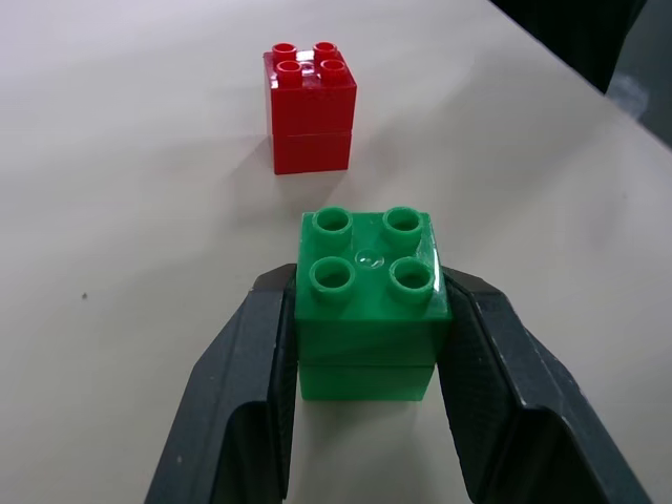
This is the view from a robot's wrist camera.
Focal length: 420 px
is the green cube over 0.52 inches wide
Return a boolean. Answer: true
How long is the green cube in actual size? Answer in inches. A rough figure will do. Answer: 2 inches
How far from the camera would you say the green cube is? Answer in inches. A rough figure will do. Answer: 3 inches
